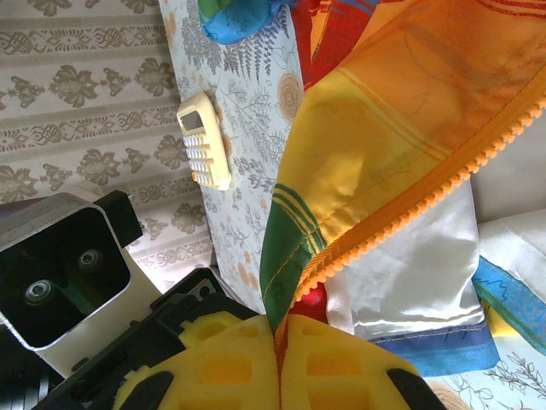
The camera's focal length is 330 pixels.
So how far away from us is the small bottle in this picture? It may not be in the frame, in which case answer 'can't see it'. can't see it
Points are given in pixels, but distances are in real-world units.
how far pixel (x=409, y=258) from pixel (x=68, y=394) about 15.5 centimeters
i need the depth for pixel (x=52, y=100) about 55.0 centimeters
